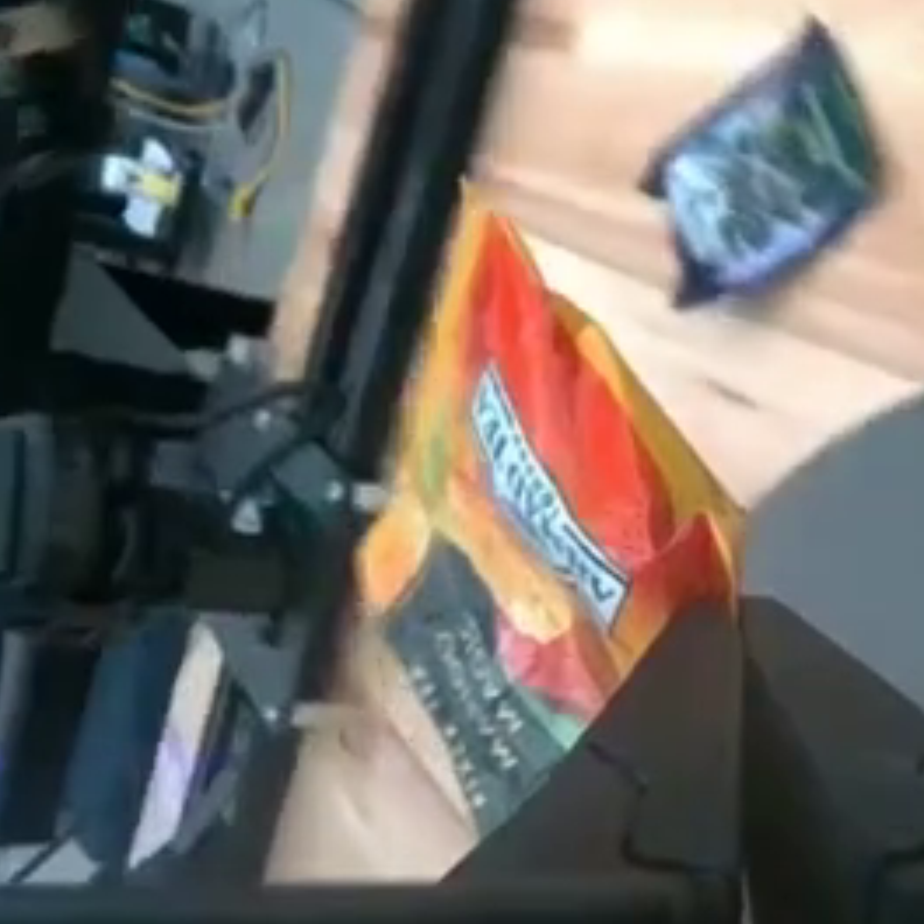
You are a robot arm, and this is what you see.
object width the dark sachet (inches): 2.7
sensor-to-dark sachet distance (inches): 13.0
